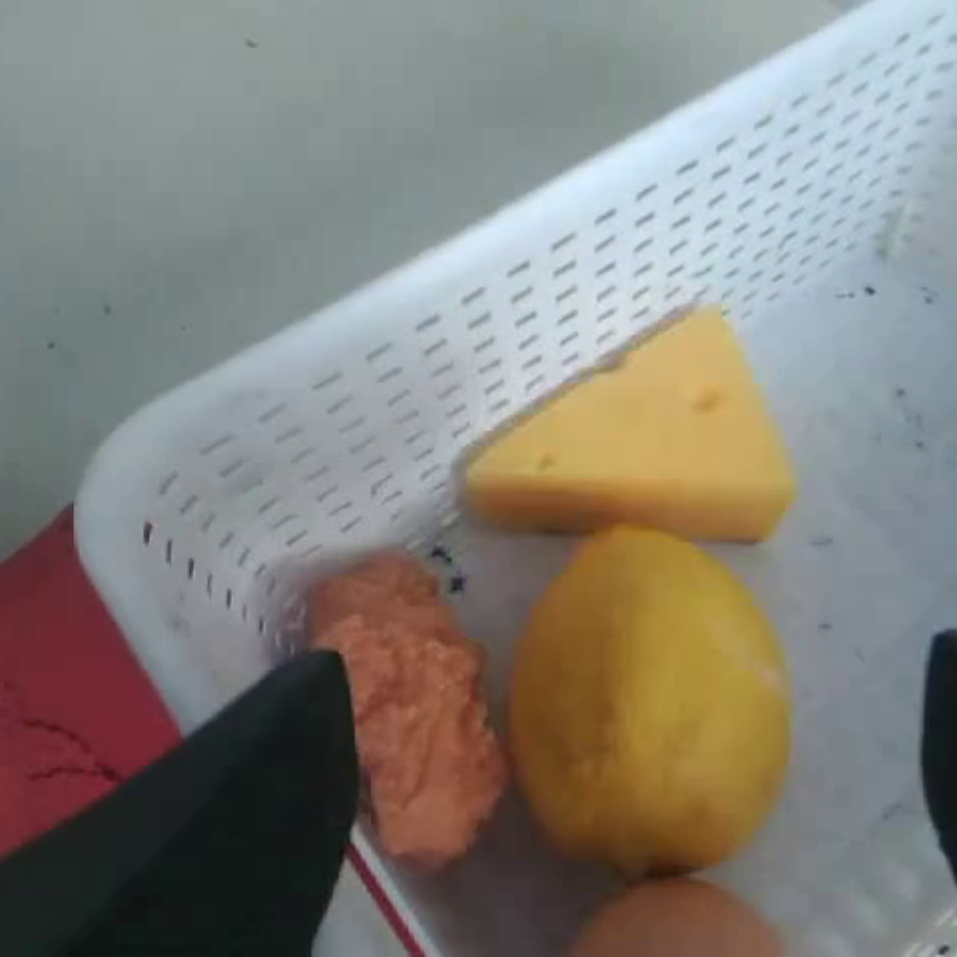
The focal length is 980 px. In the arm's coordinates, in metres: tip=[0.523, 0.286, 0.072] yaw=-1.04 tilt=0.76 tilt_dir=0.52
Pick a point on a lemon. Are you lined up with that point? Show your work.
Lemon: at (650, 686)
Where the gripper would land if lowered straight down: (620, 754)
Gap right in the picture ≈ 0.005 m
Gap up in the picture ≈ 0.011 m
Picture right, in the arm's axes = (cos(yaw), sin(yaw)) = (cos(-1.04), sin(-1.04)) = (0.506, -0.862)
Picture up, in the arm's axes = (-sin(yaw), cos(yaw)) = (0.862, 0.506)
Move = gap right × picture right + gap up × picture up = 0.005 × (0.506, -0.862) + 0.011 × (0.862, 0.506) = (0.012, 0.001) m
Target = tip + move = (0.523, 0.286) + (0.012, 0.001) = (0.535, 0.287) m
Length of the move = √(0.012² + 0.001²) = 0.012 m
Lined up (within 0.02 m)? 0.012 < 0.02, so yes
